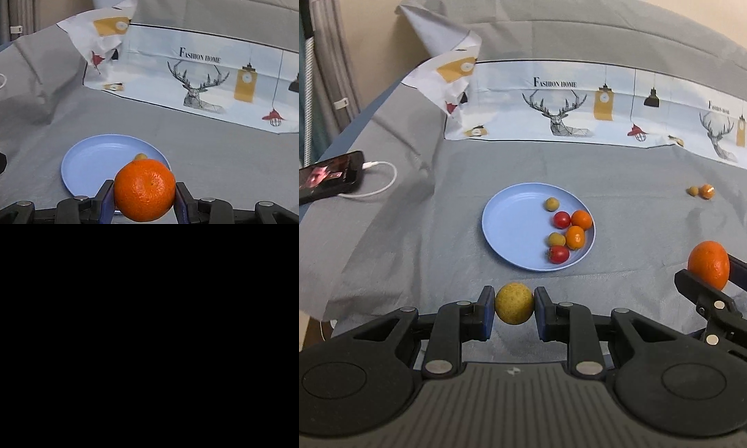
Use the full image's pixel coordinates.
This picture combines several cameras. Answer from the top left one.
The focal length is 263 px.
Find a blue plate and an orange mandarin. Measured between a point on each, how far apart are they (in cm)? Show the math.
Blue plate: pixel (92, 164), depth ≈ 47.3 cm
Orange mandarin: pixel (144, 194), depth ≈ 12.3 cm
Gap across the image ≈ 10.5 cm
Depth gap = 47.3 - 12.3 = 35.0 cm
Straight-line distance = √(gap across the image² + depth gap²) = √(10.5² + 35.0²) = 36.5 cm
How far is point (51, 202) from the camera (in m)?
0.392
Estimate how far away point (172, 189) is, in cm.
12.9
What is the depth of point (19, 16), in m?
0.906
